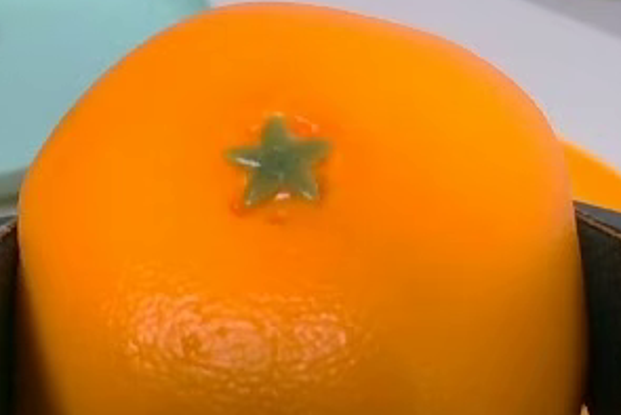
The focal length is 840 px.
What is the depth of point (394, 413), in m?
0.07
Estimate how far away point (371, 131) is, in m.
0.08
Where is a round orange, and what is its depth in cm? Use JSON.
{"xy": [302, 287], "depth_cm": 7.5}
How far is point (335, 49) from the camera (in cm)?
9.4
